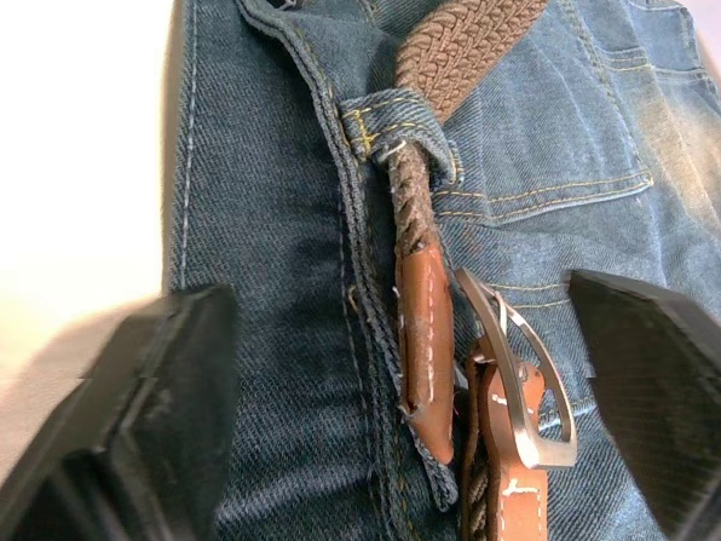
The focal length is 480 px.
Query: Along the viewing direction, how far away is pixel x=167, y=9 in m? A rough figure will do. Reply in plain English.
Result: The depth of pixel x=167, y=9 is 0.13 m.
Query: What distance separates pixel x=365, y=114 from the camera in m? A rough figure will do. Reply in plain English.
Result: The estimated depth of pixel x=365, y=114 from the camera is 0.11 m.
Query: dist pixel x=167, y=9 to pixel x=365, y=114 in m? A rough figure will do. Reply in plain English.
Result: Between pixel x=167, y=9 and pixel x=365, y=114, the distance is 0.07 m.
Query: Pixel x=290, y=101: more than 0.2 m from the lens or not?
Result: No
Query: Can you tell how far pixel x=420, y=55 is from the camera in m? A rough figure will do. Reply in plain English.
Result: The range from the camera to pixel x=420, y=55 is 0.13 m.
Query: the depth at pixel x=294, y=281 in m? A rough figure will do. Reply in plain English.
Result: Measured from the camera, pixel x=294, y=281 is 0.11 m away.
